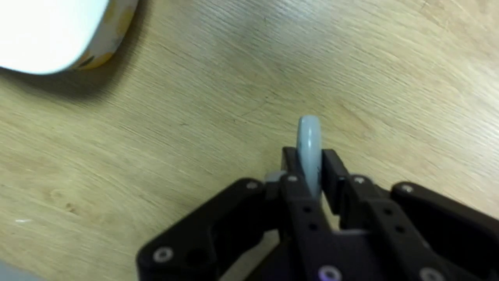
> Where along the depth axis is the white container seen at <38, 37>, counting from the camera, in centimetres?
21.2cm
